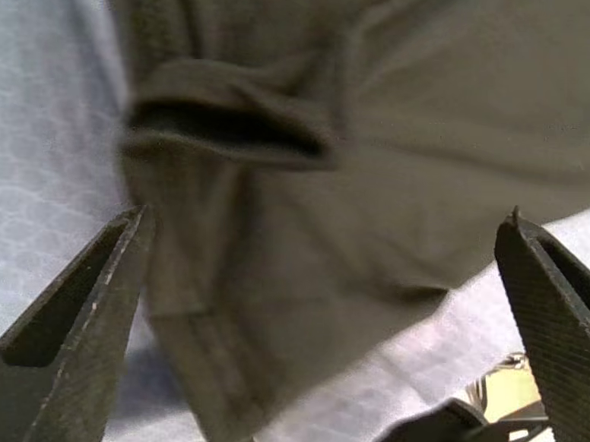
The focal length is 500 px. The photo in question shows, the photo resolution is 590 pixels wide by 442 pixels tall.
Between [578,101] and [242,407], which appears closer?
[242,407]

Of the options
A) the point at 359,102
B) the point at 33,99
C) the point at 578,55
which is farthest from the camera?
the point at 578,55

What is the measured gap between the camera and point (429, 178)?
20.1 centimetres

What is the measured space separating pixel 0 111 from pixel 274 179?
78 millimetres

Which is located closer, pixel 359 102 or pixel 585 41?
pixel 359 102

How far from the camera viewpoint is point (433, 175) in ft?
0.664

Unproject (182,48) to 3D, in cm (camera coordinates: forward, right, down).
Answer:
(14.7, -3.3, -5.1)

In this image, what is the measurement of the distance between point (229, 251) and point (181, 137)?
0.131 ft

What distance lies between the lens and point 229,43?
158 millimetres

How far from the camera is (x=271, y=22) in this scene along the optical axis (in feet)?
0.540

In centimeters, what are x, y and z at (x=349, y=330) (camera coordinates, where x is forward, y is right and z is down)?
(17.4, 1.9, 3.9)

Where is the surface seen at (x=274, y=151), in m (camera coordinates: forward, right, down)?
(0.154, -0.006, -0.021)

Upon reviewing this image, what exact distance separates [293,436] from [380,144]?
4.41 inches

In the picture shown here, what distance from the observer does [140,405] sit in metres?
0.159

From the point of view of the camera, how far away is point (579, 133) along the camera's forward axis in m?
0.255

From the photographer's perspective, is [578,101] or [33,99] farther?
[578,101]

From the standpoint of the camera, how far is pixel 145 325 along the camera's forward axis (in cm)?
15.8

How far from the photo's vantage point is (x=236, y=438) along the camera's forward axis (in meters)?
0.158

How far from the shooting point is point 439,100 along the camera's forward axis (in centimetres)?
20.2

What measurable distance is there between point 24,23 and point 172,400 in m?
0.120

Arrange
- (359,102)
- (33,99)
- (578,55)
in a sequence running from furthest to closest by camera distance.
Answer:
(578,55) > (359,102) > (33,99)

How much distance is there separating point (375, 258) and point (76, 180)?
0.106 meters

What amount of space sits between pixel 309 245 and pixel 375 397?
0.075 m
